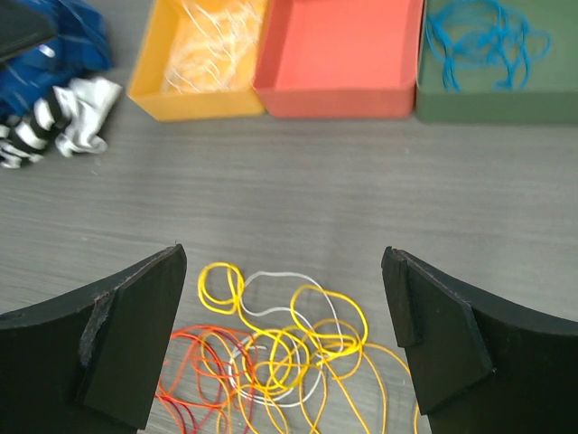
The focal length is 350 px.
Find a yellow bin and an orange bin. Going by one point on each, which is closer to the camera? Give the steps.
Yellow bin: at (193, 41), depth ~ 53.9 cm
Orange bin: at (338, 58), depth ~ 45.4 cm
Depths: 45.4 < 53.9
Closer: orange bin
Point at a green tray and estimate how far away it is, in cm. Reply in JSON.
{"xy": [548, 99], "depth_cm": 31.9}
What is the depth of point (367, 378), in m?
0.333
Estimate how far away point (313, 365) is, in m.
0.347
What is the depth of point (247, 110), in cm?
45.6
